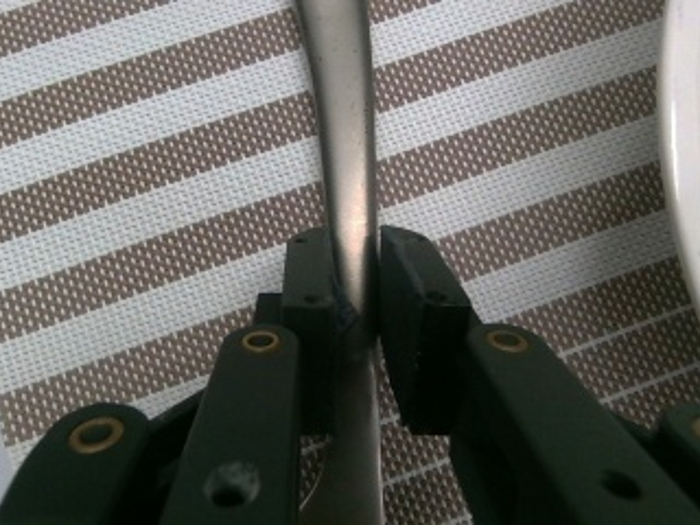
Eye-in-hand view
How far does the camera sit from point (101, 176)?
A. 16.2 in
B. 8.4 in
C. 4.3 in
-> C.
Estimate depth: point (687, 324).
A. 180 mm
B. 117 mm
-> B.
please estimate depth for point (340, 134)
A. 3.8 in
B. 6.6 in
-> A.
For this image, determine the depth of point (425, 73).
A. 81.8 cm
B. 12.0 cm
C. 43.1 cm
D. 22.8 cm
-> B.
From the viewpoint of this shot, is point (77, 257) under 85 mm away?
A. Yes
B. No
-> B.
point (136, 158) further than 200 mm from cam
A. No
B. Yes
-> A.
